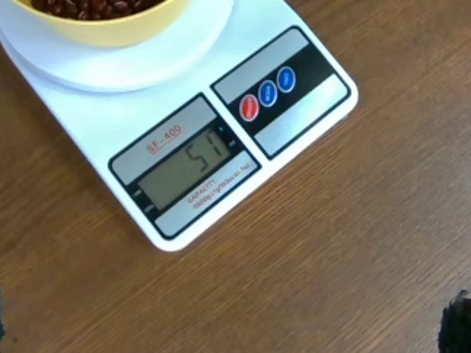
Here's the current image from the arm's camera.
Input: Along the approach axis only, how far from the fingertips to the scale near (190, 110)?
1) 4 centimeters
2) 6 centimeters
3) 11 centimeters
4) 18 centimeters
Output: 4)
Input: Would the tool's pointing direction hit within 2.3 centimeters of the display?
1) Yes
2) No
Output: 2)
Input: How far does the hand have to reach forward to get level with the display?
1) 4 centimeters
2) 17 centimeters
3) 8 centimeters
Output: 2)
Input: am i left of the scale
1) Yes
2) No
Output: 2)
